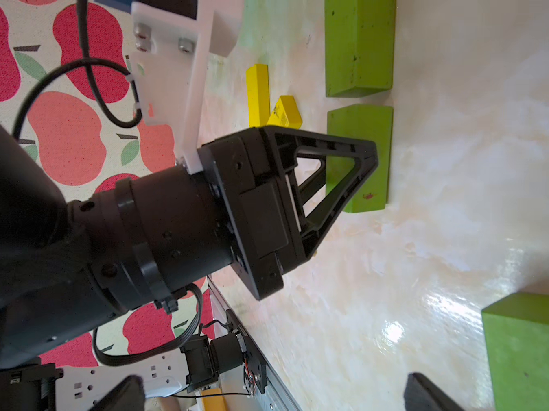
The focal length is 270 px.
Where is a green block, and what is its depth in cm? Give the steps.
Location: (359, 21)
Opposite edges: (325, 48), (393, 48)
Apparent span = 393 - 325 = 68 px
Real span ≈ 4.0 cm
Distance from the camera = focal length · real span / apparent span = 270 · 4.0 / 68 = 15.9 cm
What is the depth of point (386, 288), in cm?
20.1
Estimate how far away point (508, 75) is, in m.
0.120
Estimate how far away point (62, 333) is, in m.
0.108
